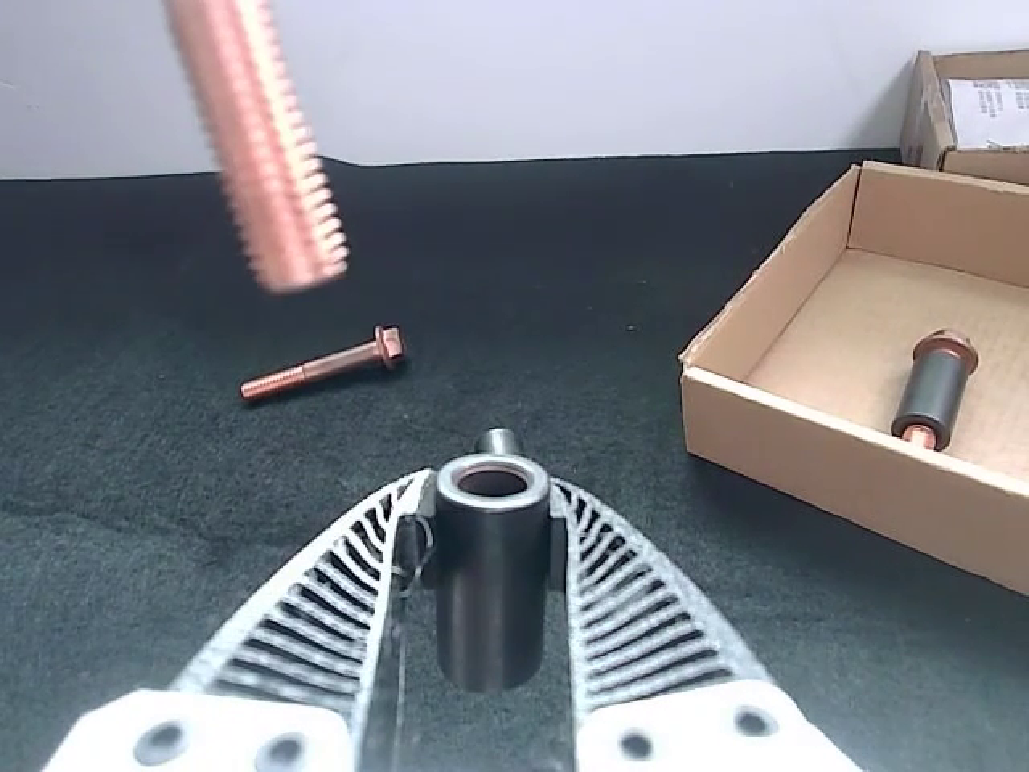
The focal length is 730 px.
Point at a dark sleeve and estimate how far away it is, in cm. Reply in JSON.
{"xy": [494, 563], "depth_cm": 12.1}
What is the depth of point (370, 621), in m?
0.10
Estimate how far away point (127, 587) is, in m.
0.28
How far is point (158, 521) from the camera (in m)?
0.30
